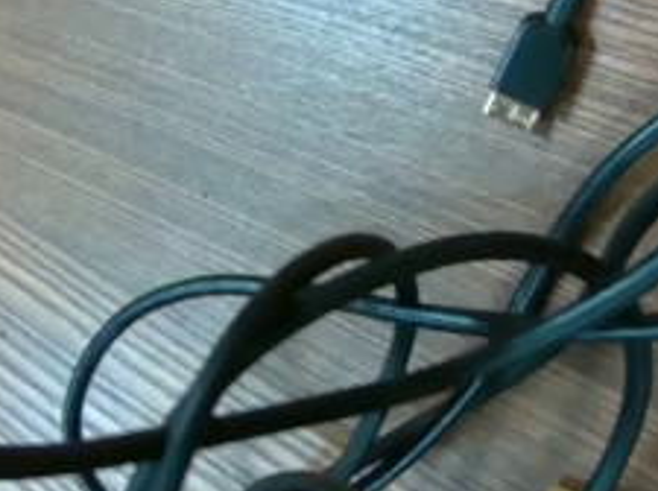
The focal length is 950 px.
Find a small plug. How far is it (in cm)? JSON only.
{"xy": [536, 62], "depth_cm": 23.0}
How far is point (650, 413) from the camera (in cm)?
22.6
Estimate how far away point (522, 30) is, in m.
0.233
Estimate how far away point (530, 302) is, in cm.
23.6
